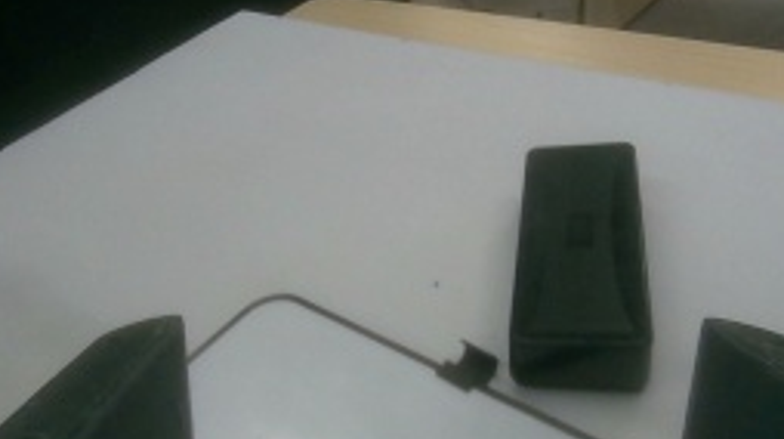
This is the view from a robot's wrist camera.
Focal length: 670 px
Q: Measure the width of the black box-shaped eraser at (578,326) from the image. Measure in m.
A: Roughly 0.047 m.
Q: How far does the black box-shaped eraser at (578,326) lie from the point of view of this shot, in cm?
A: Roughly 24.1 cm.
